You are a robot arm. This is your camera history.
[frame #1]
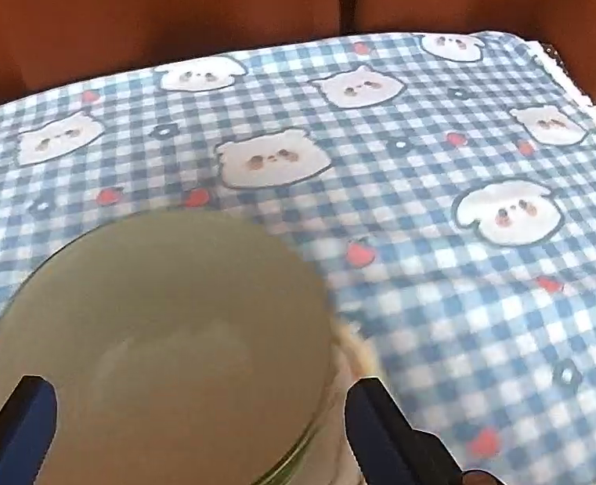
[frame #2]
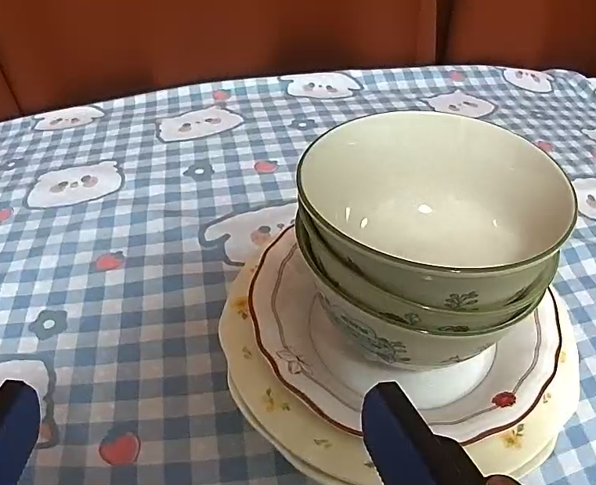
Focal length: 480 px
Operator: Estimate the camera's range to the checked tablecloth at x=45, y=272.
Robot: Approximately 334 mm.
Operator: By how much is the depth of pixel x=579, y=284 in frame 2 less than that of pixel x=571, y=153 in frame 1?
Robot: 122 mm.
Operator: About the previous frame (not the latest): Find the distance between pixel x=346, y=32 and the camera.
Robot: Approximately 588 mm.
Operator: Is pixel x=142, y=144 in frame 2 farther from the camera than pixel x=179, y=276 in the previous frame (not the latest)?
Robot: Yep.
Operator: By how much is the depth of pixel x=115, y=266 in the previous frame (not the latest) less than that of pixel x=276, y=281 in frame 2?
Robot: 85 mm.
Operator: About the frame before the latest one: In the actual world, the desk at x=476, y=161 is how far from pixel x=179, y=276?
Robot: Approximately 348 mm.
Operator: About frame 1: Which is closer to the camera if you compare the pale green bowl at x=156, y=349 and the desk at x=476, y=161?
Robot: The pale green bowl.
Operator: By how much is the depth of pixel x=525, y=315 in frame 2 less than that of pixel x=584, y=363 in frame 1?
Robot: 109 mm.
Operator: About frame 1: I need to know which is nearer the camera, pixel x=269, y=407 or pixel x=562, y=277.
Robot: Pixel x=269, y=407.
